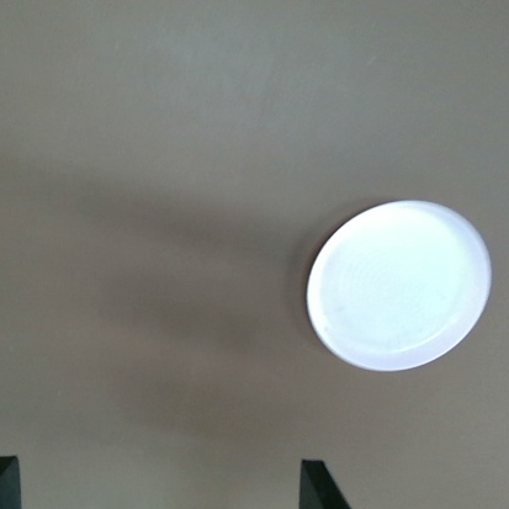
### With depth held fixed, what translation aligns the gripper with the white plate seen at 399,280? Use a full sentence.
Centering the claw on the white plate seen at 399,280 means moving it 9.2 inches to the right and 1.5 inches up.

### How far forward along the gripper's pointing direction does the white plate seen at 399,280 sit relative to the gripper's fingertips? Use a full sentence.
The along-axis distance from the fingertips to the white plate seen at 399,280 works out to 14.0 inches.

